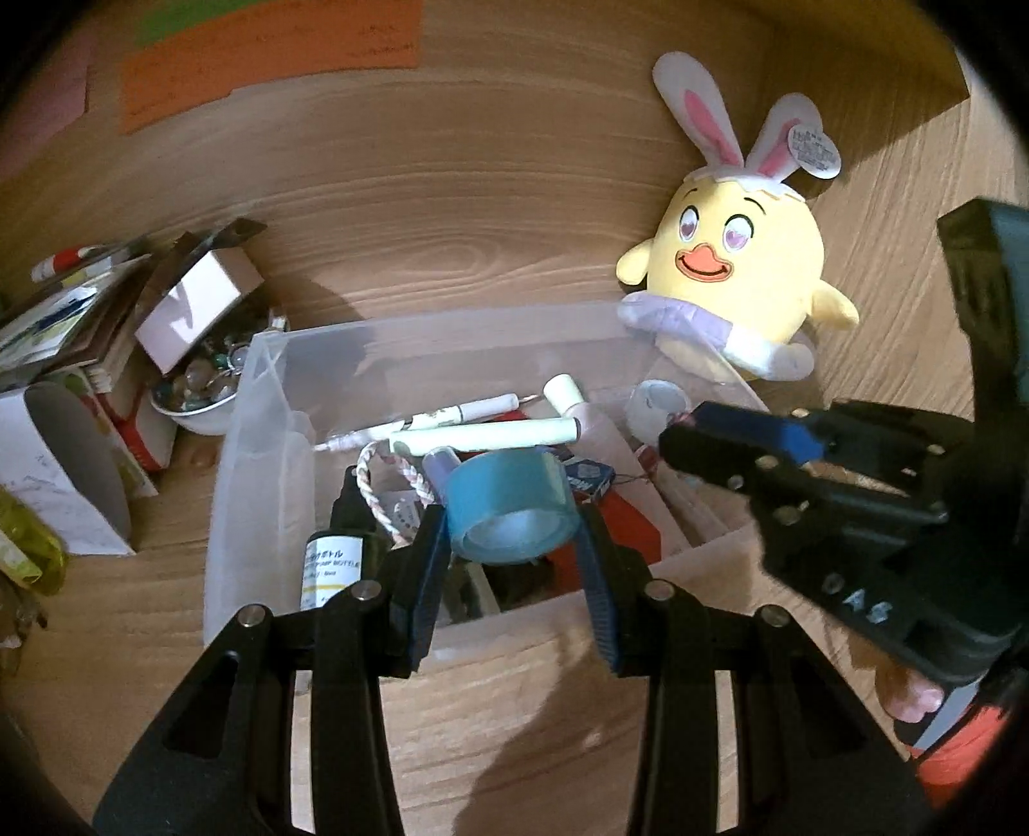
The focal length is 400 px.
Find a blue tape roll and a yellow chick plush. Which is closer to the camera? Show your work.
Blue tape roll: at (512, 509), depth ≈ 9.8 cm
Yellow chick plush: at (734, 247), depth ≈ 22.4 cm
Depths: 9.8 < 22.4
Answer: blue tape roll
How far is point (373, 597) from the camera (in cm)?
7.4
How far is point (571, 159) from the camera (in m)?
0.255
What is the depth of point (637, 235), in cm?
32.8
